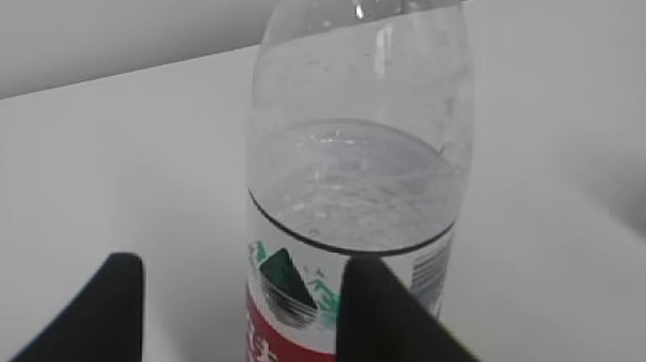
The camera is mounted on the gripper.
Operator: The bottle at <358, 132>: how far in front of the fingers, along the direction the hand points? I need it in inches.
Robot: about 2.5 in
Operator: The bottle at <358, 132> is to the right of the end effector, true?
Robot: yes
